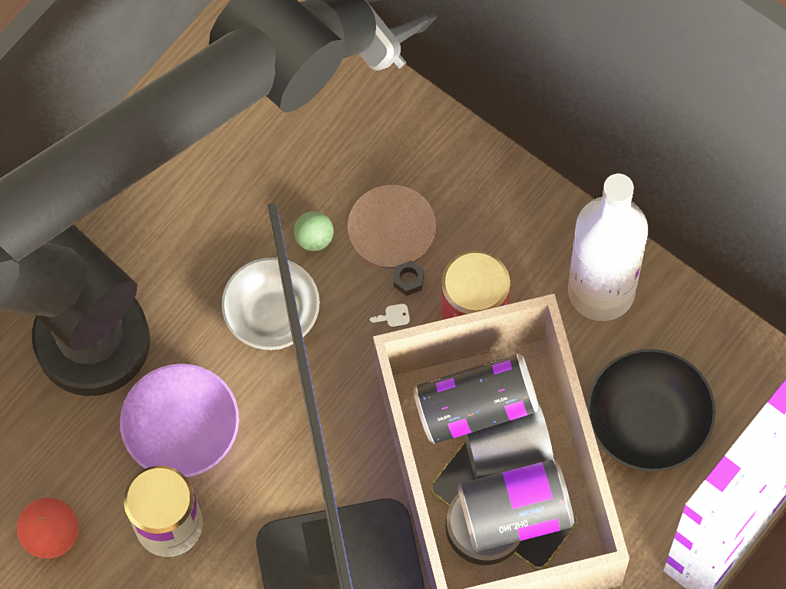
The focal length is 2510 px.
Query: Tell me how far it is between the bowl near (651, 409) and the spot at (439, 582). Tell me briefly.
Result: Around 0.34 m, point to point.
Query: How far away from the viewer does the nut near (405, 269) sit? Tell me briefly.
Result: Roughly 2.83 m from the viewpoint.
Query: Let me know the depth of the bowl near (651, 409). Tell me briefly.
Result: Somewhere near 2.77 m.
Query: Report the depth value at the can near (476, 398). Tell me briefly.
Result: The can near (476, 398) sits about 2.66 m away.
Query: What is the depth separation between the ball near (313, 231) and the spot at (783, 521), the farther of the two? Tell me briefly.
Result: 0.66 m farther.
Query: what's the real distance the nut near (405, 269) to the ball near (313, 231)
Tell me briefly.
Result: roughly 0.11 m
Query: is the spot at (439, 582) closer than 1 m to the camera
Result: nope
